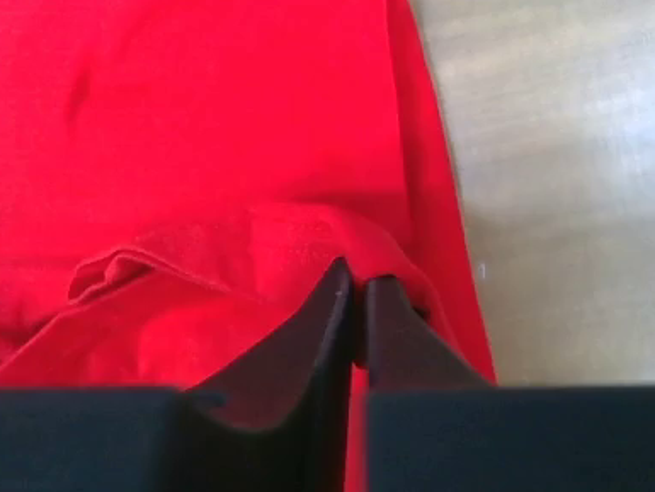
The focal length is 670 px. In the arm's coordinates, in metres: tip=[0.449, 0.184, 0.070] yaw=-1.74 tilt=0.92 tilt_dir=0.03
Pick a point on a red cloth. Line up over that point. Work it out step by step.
Red cloth: pixel (131, 55)
Where the gripper would land: (401, 258)
Offset right in the picture ≈ -0.085 m
Offset up in the picture ≈ 0.062 m
Picture right, in the arm's axes = (cos(yaw), sin(yaw)) = (cos(-1.74), sin(-1.74)) = (-0.168, -0.986)
Picture up, in the arm's axes = (-sin(yaw), cos(yaw)) = (0.986, -0.168)
Move = offset right × picture right + offset up × picture up = -0.085 × (-0.168, -0.986) + 0.062 × (0.986, -0.168) = (0.075, 0.073) m
Goal = tip + move = (0.449, 0.184) + (0.075, 0.073) = (0.524, 0.257) m
Length of the move = √(0.075² + 0.073²) = 0.105 m
Lined up to begin with (within 0.02 m)? 0.105 ≥ 0.02, so no
